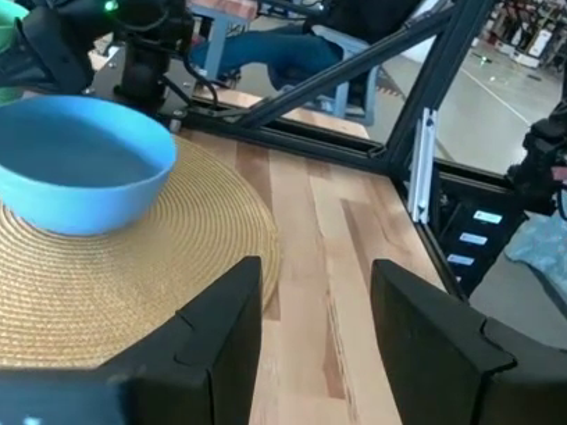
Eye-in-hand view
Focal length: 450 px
Q: I'm trying to figure out if point x=2, y=186 or point x=523, y=295 is closer to the camera. Which? Answer in a sentence.
A: Point x=2, y=186 is closer to the camera.
Q: Range to point x=2, y=31? Answer in a sentence.
A: I'd say 14.1 inches.
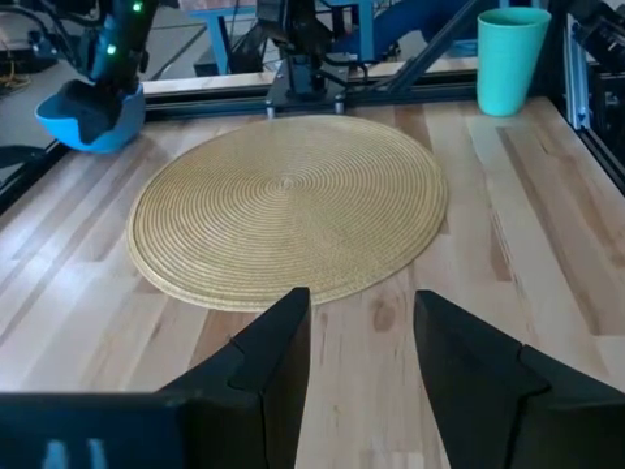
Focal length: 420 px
Q: I'm trying to figure out if point x=539, y=255 or point x=138, y=64 is closer to the camera. Which? Answer in a sentence.
A: Point x=539, y=255 is closer to the camera.
Q: Range to point x=604, y=89? Answer in a sentence.
A: I'd say 22.0 inches.
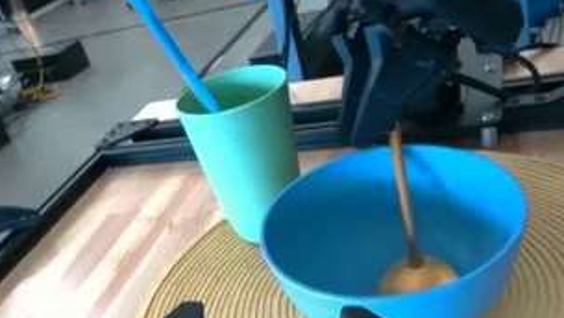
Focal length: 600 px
Q: I'm trying to figure out if point x=145, y=146 or point x=287, y=128 is closer to the camera. Which? Answer in a sentence.
A: Point x=287, y=128 is closer to the camera.
Q: Range to point x=437, y=176? Answer in a sentence.
A: I'd say 15.8 inches.
